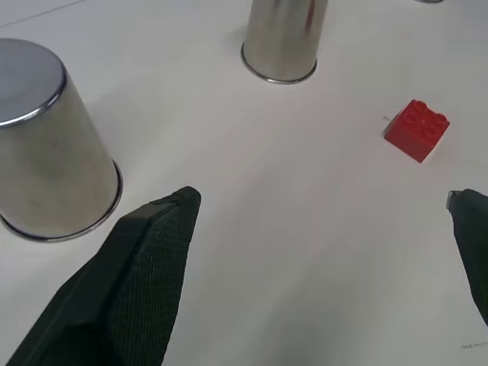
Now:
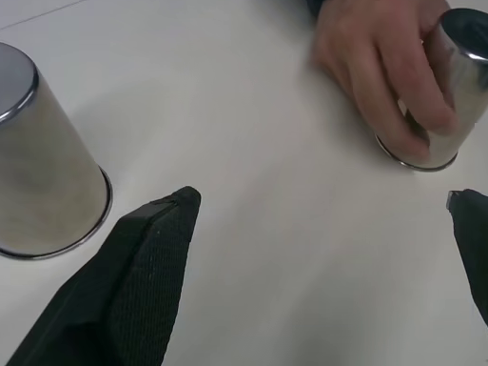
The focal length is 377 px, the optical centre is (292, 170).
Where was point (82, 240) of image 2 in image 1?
[92, 226]
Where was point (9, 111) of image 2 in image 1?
[39, 108]
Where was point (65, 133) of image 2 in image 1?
[84, 128]
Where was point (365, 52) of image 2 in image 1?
moved
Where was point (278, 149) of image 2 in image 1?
[279, 150]
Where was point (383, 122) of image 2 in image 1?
moved
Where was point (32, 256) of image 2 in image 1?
[46, 239]
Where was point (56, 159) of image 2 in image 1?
[76, 152]
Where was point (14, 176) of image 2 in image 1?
[39, 166]
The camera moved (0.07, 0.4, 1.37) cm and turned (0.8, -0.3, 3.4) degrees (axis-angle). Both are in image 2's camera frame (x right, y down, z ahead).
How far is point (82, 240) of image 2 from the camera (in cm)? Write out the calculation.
Same point in image 1: (92, 226)
Lens distortion: small
Corrected for the turn = (92, 226) rotated by (-0.8, 0.3, -3.4) degrees = (98, 243)
Parallax in x = 98 - 82 = 16 px
Pixels from centre = 98 - 292 = -194 px
Depth = (focal length · move right - pixels from centre · move ahead) / parallax = (377 · 0.07 - (-194) · 1.37) / 16 = (26.39 - (-265.78)) / 16 = 292.17 / 16 = 18.3 cm
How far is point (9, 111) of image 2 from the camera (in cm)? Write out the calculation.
Same point in image 1: (39, 108)
Lens distortion: too large to triangulate
Depth by eye ≈ 12.0 cm
